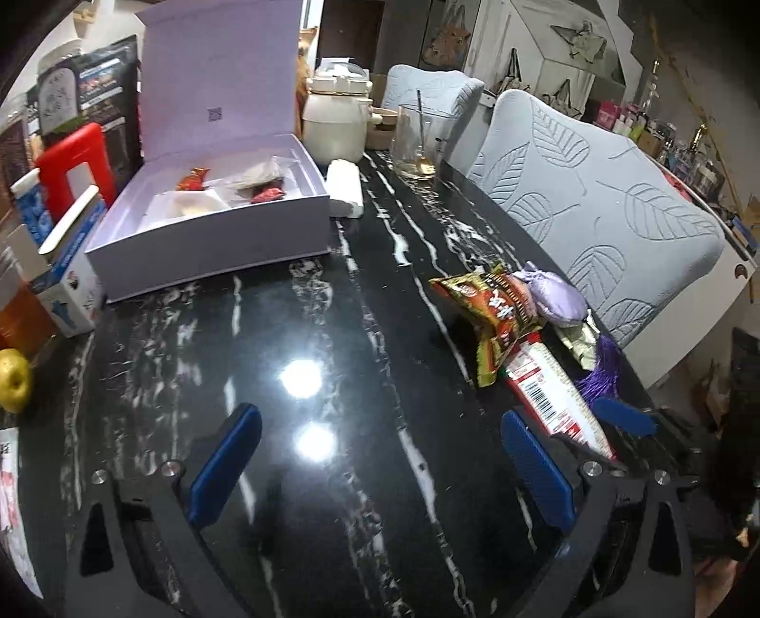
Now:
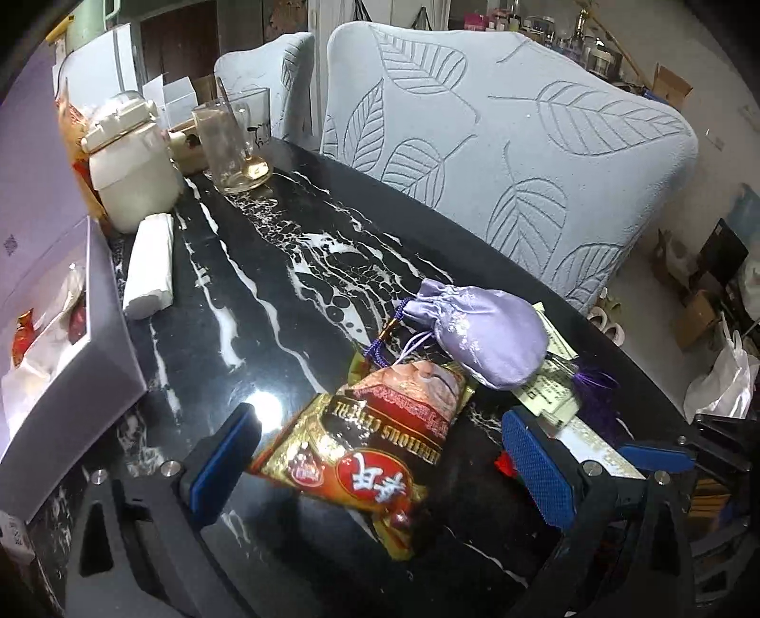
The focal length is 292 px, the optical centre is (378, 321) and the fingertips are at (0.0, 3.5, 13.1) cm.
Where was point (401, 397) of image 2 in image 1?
[518, 283]
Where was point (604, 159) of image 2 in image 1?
[657, 244]
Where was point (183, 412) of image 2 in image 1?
[359, 272]
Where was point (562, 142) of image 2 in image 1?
[633, 226]
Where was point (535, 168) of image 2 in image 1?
[611, 239]
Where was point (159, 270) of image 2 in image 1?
[355, 193]
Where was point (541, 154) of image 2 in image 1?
[618, 231]
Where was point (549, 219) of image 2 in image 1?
[611, 275]
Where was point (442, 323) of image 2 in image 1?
[533, 280]
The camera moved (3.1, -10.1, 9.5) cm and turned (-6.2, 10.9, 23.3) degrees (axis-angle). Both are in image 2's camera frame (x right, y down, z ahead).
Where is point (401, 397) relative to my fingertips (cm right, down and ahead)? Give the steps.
In image 1: (518, 283)
Lens distortion: too large to triangulate
Depth by eye ≈ 10.2 cm
Right of the camera = (x - centre x) · depth / focal length = (401 - 378) · 10.2 / 292 = 0.8 cm
Down from the camera = (y - centre y) · depth / focal length = (397 - 321) · 10.2 / 292 = 2.7 cm
From the fingertips = (right, down, depth) - fingertips = (0.8, 2.7, 10.2) - (0.0, 3.5, 13.1) = (0.8, -0.8, -2.9) cm
Between the fingers? maybe
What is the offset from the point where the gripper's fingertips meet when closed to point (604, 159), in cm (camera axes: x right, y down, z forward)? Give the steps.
In image 1: (657, 244)
Lens distortion: too large to triangulate
Depth by eye ≈ 16.6 cm
Right of the camera ≈ 19.7 cm
Down from the camera ≈ -14.0 cm
From the fingertips = (right, down, depth) - fingertips = (19.7, -14.0, 16.6) - (0.0, 3.5, 13.1) = (19.7, -17.5, 3.5) cm
Between the fingers? no
